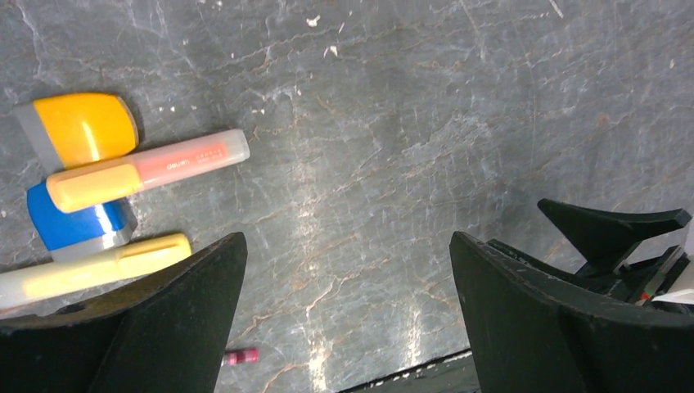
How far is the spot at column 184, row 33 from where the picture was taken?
Roughly 23.2 cm.
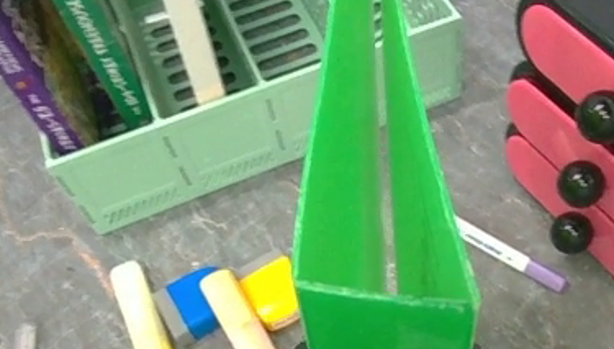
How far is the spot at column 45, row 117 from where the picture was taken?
Roughly 51.7 cm.
